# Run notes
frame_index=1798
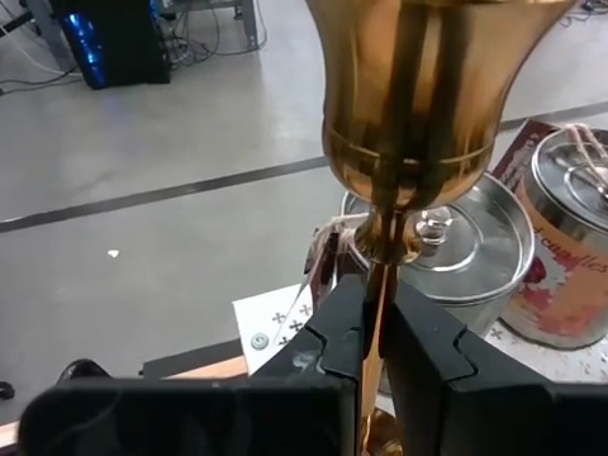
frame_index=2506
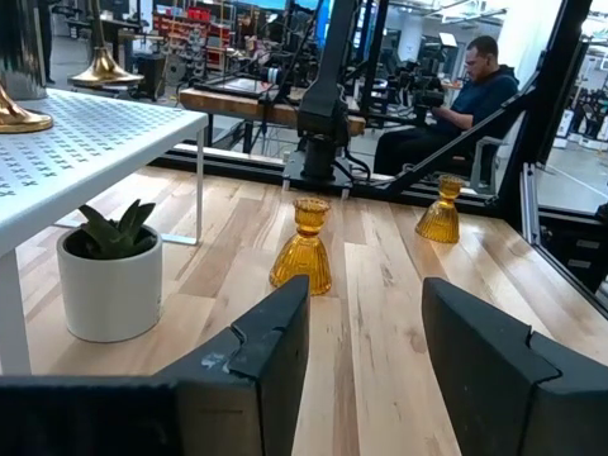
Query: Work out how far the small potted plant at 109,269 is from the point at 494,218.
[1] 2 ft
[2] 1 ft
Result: [1]
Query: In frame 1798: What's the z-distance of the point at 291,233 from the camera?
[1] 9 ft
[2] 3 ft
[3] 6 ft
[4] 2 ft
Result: [3]
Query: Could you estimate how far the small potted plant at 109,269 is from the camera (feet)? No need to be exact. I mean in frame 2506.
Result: 1 ft
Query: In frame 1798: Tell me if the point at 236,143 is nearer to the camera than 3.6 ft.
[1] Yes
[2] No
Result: [2]
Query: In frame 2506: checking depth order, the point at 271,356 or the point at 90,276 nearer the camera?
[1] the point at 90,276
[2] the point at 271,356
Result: [2]
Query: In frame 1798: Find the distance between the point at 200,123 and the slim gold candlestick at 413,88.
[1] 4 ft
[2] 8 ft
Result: [2]
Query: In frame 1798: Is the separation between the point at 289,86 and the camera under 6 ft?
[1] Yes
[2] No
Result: [2]
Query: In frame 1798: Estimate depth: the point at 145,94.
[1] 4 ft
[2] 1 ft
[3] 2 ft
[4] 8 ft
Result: [4]
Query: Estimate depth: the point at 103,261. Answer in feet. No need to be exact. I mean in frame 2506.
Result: 1 ft
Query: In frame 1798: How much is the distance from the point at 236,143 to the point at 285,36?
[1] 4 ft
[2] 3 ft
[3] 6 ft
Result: [1]
